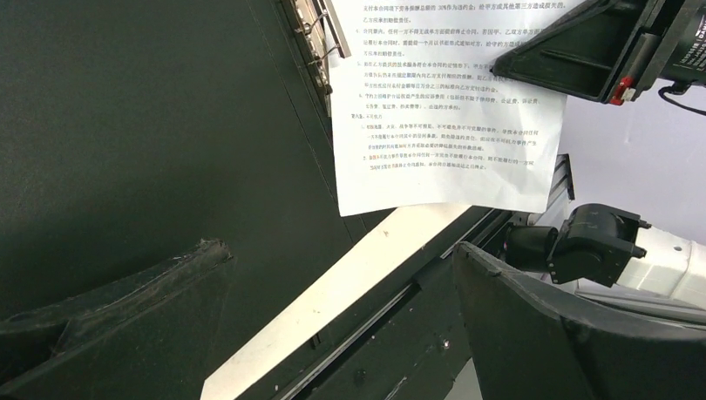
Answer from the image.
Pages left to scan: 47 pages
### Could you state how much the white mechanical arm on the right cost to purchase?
The photograph does not allow me to tell what the arm cost.

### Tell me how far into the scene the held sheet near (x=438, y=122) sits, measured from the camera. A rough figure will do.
331 mm

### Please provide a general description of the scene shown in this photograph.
The photograph shows a dark work surface viewed at an angle, with a printed sheet of paper near the top and a long pale strip running diagonally below it. Dark gripper fingers intrude from the lower part of the frame. Further black and white mechanical equipment is visible on the right.

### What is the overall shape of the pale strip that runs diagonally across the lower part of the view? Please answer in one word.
Rectangular

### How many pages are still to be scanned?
There are 47 pages still to be scanned.

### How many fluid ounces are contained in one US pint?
16 US fluid ounces

